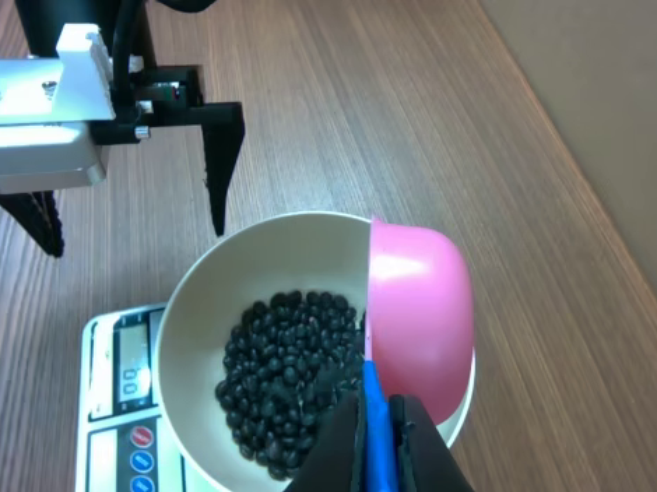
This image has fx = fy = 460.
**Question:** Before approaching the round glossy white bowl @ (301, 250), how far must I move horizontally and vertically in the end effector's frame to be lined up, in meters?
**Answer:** 0.055m left, 0.053m down

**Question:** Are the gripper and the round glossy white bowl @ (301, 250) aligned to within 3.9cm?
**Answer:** no

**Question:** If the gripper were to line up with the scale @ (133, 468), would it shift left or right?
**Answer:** left

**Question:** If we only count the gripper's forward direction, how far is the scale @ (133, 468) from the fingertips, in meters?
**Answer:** 0.117m

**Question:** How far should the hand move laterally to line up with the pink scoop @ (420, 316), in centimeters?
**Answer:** 1.0cm right

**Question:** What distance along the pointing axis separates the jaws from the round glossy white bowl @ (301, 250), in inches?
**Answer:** 7.9in

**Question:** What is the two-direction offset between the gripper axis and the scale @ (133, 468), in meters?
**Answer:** 0.149m left, 0.158m down

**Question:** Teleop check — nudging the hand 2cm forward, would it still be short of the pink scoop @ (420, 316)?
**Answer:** yes

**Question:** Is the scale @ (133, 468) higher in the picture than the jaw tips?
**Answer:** no

